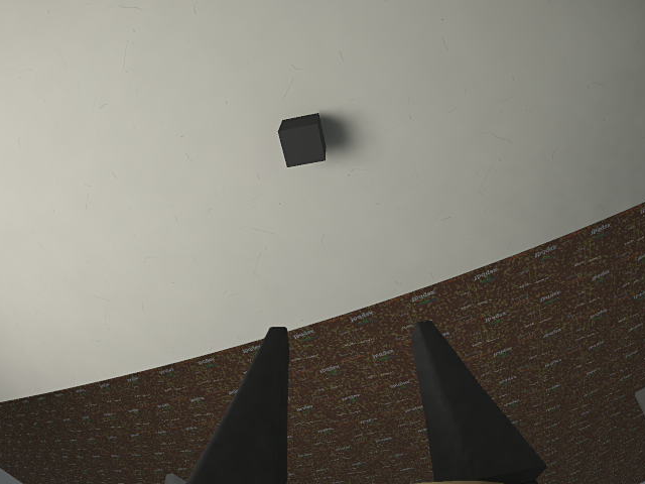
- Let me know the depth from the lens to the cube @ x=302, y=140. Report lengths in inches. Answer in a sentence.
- The camera sees the cube @ x=302, y=140 at a depth of 11.3 in.
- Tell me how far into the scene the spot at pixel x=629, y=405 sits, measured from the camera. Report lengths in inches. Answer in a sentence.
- The z-distance from the camera to the spot at pixel x=629, y=405 is 66.4 in.
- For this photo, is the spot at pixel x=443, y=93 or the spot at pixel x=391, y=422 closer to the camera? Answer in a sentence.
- Weighing the spot at pixel x=443, y=93 against the spot at pixel x=391, y=422 for camera distance, the nearer is the spot at pixel x=443, y=93.
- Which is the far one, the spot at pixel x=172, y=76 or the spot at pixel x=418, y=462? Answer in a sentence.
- Of the spot at pixel x=172, y=76 and the spot at pixel x=418, y=462, the one with the larger depth is the spot at pixel x=418, y=462.
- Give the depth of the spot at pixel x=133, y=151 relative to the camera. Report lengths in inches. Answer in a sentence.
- The camera sees the spot at pixel x=133, y=151 at a depth of 12.8 in.
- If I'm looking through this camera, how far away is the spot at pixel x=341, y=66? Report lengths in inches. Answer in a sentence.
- The spot at pixel x=341, y=66 lies at roughly 11.2 in from the camera.
